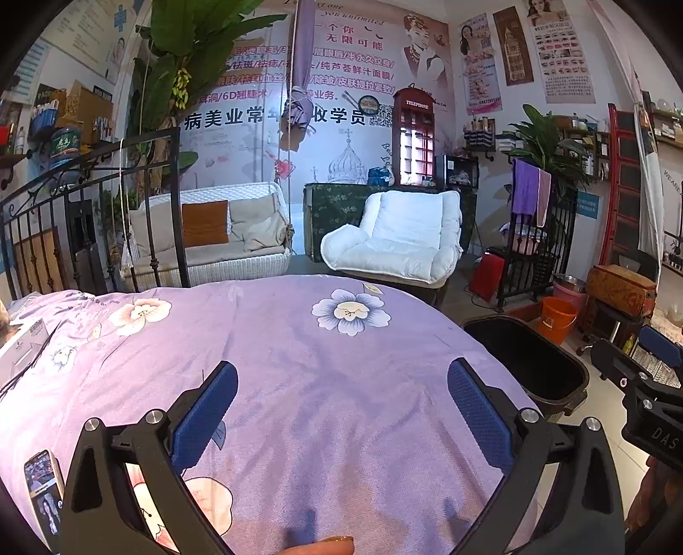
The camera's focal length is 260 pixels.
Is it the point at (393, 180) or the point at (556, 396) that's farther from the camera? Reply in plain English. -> The point at (393, 180) is farther.
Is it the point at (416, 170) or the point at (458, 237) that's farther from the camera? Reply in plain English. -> The point at (416, 170) is farther.
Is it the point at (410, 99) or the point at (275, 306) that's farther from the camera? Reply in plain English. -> The point at (410, 99) is farther.
